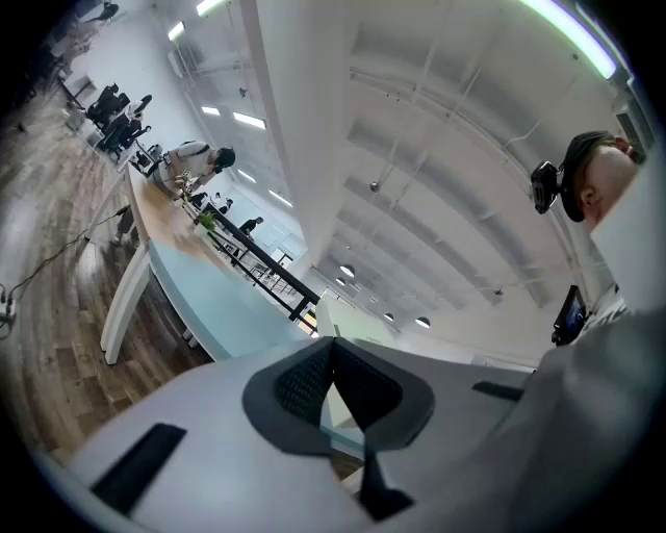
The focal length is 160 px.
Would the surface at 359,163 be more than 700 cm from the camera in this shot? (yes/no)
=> no
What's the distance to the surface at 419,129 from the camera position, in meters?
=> 1.612 m
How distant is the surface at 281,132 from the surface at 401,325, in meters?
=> 7.961 m
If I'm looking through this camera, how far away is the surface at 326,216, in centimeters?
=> 428.5 cm
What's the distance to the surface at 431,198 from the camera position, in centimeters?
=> 251.9 cm
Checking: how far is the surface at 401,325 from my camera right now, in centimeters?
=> 683.2 cm
